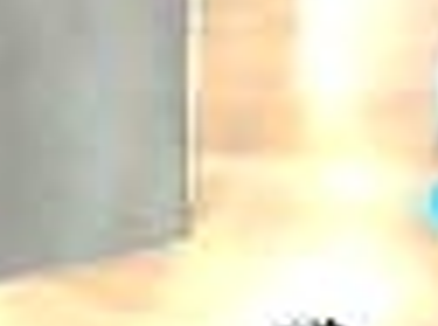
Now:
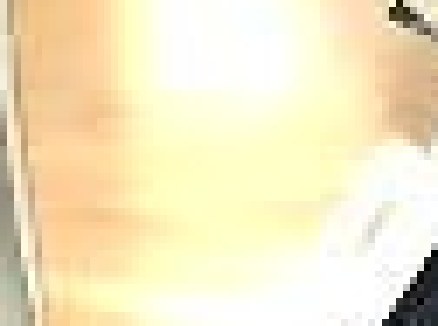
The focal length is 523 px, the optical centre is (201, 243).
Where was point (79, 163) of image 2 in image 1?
[247, 66]
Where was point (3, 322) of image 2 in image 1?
[166, 182]
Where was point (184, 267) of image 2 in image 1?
[332, 143]
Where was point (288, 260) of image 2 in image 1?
[418, 134]
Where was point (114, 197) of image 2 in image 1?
[278, 91]
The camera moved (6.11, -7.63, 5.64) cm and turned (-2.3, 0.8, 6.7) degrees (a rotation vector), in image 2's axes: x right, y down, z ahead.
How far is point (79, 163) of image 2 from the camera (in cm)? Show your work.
Same point in image 1: (247, 66)
Lens distortion: too large to triangulate
Depth ≈ 21.4 cm
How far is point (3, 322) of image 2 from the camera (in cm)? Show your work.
Same point in image 1: (166, 182)
Lens distortion: too large to triangulate
Depth ≈ 23.2 cm
